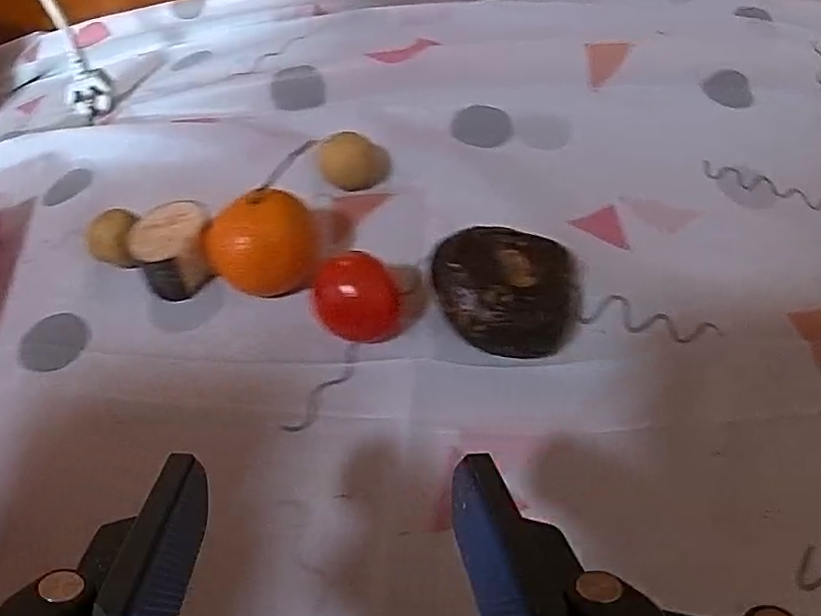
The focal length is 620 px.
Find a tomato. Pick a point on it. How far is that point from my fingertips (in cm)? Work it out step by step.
Where the fingertips would meet: pixel (331, 472), depth ≈ 12.9 cm
Tomato: pixel (354, 292), depth ≈ 19.3 cm
Ahead = object depth - fingertip depth = 19.3 - 12.9 = 6.4 cm
Right of the fingertips ≈ 0.8 cm
Down from the fingertips ≈ -3.9 cm
Distance = √(ahead² + right² + down²) = √(6.4² + 0.8² + (-3.9)²) = 7.5 cm
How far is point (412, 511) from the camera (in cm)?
15.8
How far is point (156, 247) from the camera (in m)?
0.227
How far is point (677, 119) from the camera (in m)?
0.257
